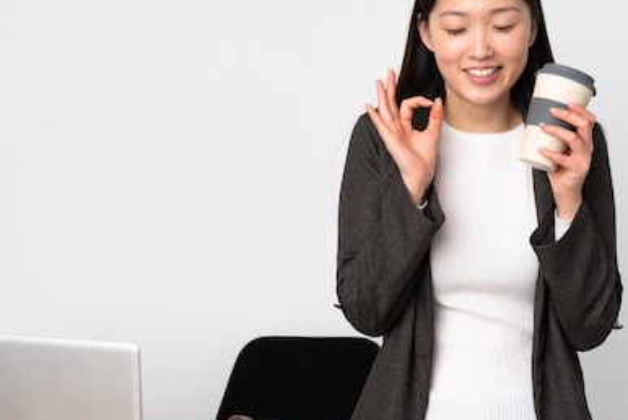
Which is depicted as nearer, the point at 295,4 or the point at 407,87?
the point at 407,87

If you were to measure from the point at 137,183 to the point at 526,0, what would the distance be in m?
1.71

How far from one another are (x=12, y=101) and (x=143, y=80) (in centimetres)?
36

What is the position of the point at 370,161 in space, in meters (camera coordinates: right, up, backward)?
(0.09, 0.07, -1.97)

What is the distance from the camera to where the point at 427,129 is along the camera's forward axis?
1910mm

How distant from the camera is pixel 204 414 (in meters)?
3.50

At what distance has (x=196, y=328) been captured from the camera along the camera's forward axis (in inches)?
137

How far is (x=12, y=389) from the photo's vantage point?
2.25m

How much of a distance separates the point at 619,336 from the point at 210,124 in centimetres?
124

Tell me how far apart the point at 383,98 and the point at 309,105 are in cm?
152

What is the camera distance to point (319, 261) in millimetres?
3466

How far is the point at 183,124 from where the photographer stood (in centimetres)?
344

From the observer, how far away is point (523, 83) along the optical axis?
207 cm

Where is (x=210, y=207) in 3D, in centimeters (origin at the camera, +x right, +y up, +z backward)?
(-28, 1, -345)

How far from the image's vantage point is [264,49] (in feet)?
11.2

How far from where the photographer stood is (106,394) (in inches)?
86.2

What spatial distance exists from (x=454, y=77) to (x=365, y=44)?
4.96 ft

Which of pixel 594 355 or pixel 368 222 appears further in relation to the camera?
pixel 594 355

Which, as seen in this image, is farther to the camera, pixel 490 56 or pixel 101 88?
pixel 101 88

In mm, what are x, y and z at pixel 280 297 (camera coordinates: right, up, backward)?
(-90, -234, -3461)

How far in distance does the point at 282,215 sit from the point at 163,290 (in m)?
0.38
